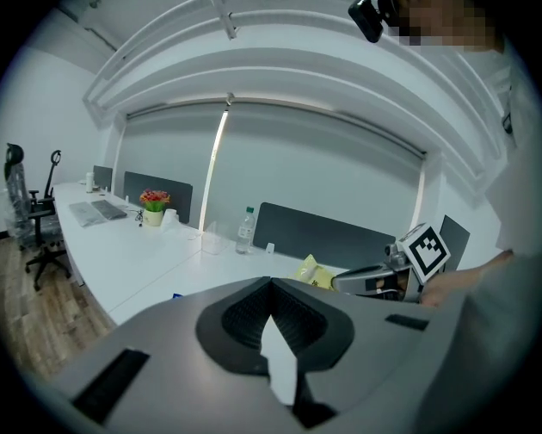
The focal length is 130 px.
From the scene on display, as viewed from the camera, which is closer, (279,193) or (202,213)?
(279,193)

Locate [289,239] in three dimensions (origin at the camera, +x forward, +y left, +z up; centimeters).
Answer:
(63.7, -9.2, -11.4)

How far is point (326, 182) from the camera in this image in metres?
0.85

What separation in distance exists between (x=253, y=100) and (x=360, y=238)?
1.21m

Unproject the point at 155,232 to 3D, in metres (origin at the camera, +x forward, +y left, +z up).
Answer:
(0.516, 0.571, -0.077)

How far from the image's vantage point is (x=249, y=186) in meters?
0.92

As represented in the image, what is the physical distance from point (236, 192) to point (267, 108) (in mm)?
706

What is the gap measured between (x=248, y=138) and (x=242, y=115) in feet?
0.70

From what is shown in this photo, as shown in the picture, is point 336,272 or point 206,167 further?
point 206,167

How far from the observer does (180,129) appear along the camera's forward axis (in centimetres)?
92.3

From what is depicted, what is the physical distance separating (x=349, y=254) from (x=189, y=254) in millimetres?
761

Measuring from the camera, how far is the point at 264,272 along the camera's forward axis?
485 mm

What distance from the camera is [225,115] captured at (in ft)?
2.85

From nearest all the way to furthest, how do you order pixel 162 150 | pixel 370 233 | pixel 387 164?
pixel 370 233 → pixel 387 164 → pixel 162 150

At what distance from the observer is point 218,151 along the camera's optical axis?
0.91m

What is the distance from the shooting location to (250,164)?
89.9 centimetres

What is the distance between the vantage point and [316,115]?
2.602ft

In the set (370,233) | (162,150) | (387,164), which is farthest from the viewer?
(162,150)

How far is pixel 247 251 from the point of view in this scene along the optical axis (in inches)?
23.27

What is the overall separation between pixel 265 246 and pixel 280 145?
2.282 feet

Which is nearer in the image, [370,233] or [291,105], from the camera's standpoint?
[370,233]

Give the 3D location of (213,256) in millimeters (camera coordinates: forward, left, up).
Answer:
(504, 237, -163)

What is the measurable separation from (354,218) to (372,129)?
70.7 centimetres
